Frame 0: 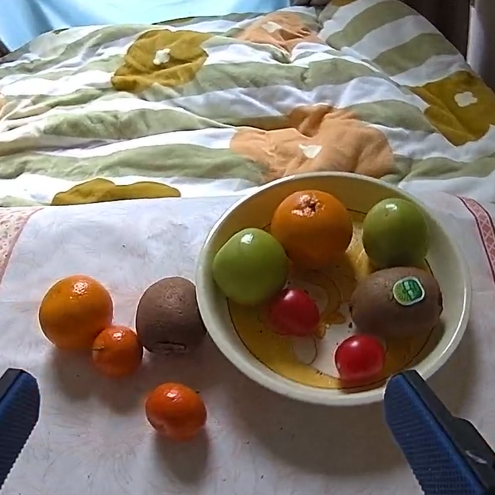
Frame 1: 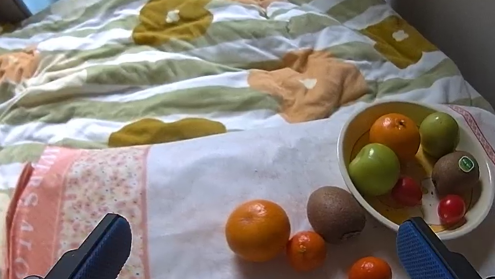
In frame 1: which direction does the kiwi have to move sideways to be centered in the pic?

left

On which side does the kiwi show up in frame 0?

left

